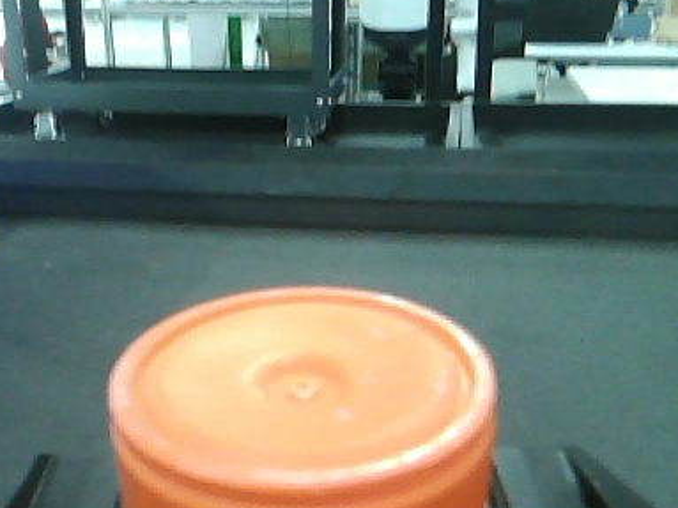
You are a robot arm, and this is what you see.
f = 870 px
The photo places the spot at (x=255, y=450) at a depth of 3.3 in.
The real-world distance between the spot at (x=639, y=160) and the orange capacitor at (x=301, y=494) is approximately 43.5 in.
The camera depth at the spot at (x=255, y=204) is 43.5 in.
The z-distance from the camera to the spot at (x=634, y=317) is 33.3 in.
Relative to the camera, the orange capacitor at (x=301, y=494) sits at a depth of 3.2 in.
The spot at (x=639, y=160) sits 43.8 in from the camera.
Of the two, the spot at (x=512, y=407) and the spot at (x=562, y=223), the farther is the spot at (x=562, y=223).
